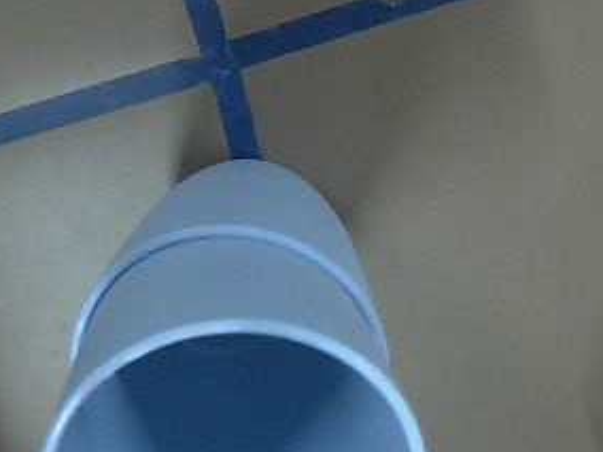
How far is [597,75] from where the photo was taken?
0.319 meters

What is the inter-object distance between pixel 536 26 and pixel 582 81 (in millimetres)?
25

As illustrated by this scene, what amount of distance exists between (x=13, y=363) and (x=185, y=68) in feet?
0.416

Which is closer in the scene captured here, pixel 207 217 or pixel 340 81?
pixel 207 217

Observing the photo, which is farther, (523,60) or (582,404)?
(582,404)

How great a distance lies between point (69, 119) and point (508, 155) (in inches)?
5.77

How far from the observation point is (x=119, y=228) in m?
0.337

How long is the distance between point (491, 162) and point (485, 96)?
0.075ft

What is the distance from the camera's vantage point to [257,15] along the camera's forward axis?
0.312 m

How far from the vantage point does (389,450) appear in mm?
223

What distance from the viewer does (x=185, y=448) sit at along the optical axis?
10.49 inches

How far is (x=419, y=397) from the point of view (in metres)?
0.362

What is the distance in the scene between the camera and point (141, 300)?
8.33 inches

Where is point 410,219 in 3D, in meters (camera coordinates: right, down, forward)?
(0.038, -0.002, 0.337)

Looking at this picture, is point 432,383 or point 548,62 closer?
point 548,62

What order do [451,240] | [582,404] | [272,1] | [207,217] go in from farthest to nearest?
[582,404]
[451,240]
[272,1]
[207,217]

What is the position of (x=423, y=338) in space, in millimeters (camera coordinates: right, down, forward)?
(44, 41, 354)

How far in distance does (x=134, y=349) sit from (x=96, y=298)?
63 mm

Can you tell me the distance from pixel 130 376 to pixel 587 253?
16.5 centimetres

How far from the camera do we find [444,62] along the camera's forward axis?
317 mm

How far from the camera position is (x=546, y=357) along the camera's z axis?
1.170 feet

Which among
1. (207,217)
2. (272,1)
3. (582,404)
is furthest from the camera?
(582,404)

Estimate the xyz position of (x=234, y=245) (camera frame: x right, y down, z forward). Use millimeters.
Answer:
(-16, 5, 232)
